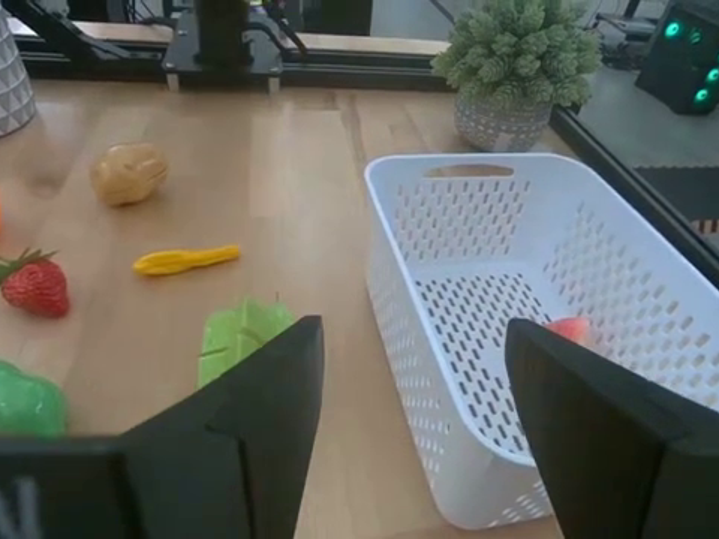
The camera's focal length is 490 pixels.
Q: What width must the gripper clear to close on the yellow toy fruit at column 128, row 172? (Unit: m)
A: around 0.054 metres
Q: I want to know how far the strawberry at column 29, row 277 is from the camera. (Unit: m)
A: around 0.270 metres
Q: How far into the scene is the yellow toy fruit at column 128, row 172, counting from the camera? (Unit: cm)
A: around 35.0 centimetres
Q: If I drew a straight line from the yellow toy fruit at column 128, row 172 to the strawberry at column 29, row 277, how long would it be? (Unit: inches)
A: around 4.3 inches
